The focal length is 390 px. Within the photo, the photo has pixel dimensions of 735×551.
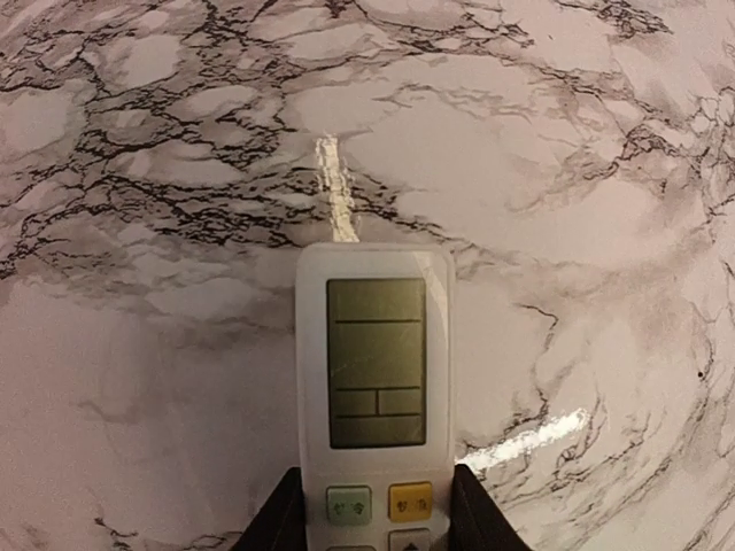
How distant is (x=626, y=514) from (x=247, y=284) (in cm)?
16.7

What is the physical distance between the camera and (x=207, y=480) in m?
0.092

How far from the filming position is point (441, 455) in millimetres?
81

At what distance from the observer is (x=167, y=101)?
0.096 m

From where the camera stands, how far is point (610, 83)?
4.98 inches

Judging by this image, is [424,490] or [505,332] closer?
[424,490]

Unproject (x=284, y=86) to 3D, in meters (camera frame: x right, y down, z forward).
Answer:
(-0.027, -0.058, 0.102)

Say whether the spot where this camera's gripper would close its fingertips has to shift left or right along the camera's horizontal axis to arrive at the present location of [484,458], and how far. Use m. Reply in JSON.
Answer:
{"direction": "right", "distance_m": 0.032}

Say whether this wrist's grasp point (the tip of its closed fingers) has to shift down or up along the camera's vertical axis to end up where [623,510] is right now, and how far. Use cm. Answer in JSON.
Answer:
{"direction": "down", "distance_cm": 3.8}

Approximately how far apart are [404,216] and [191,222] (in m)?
0.059

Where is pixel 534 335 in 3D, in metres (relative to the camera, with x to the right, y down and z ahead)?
(0.049, 0.016, 0.111)

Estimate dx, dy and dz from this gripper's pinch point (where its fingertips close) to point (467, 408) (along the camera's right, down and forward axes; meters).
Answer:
(0.026, -0.017, 0.013)

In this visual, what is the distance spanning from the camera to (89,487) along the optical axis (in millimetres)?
84

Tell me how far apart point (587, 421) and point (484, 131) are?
0.337ft

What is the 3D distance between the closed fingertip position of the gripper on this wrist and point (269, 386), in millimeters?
39

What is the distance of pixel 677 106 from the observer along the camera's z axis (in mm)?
136

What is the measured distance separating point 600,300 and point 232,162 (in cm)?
12.4

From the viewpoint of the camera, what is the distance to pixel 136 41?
0.094m

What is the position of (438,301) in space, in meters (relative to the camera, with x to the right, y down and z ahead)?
(0.014, 0.004, 0.083)

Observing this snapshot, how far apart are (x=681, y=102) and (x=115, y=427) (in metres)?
0.266

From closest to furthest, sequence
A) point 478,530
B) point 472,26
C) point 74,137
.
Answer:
point 478,530 → point 74,137 → point 472,26

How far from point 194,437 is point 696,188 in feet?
0.720

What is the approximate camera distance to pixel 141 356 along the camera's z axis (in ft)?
0.298

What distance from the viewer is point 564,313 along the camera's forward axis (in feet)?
0.374

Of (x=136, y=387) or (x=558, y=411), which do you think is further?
(x=558, y=411)

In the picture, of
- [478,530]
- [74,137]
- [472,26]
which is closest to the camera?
[478,530]

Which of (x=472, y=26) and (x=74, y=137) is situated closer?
(x=74, y=137)
